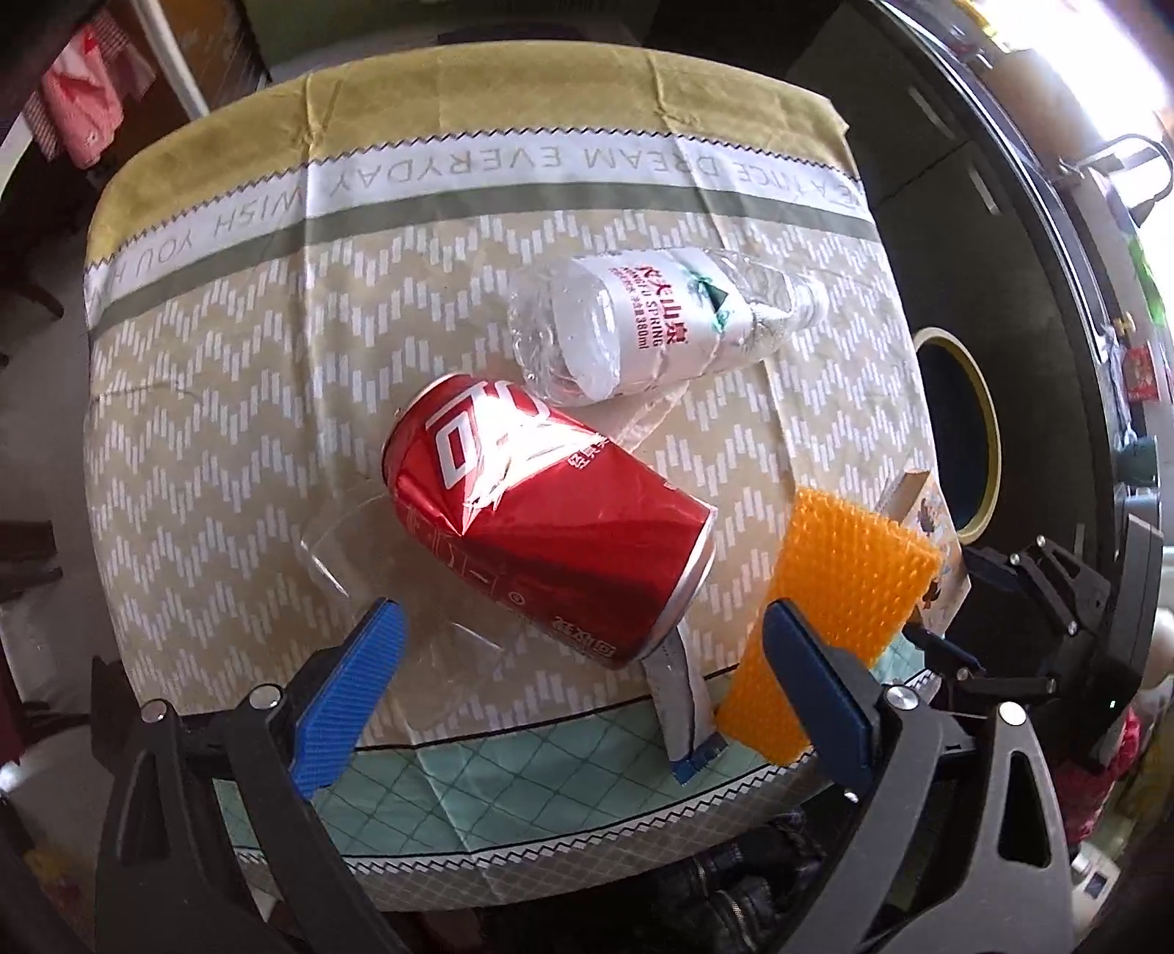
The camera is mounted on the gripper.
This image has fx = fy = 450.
Query: Let's figure out how wide the dented red can near (542, 514) is.
1. 6.6 centimetres
2. 12.8 centimetres
3. 3.3 centimetres
Result: 1
Query: From the camera's point of view, which is nearer: the dented red can near (542, 514) or the cloth-covered table near (219, 368)?
1. the dented red can
2. the cloth-covered table
Result: 1
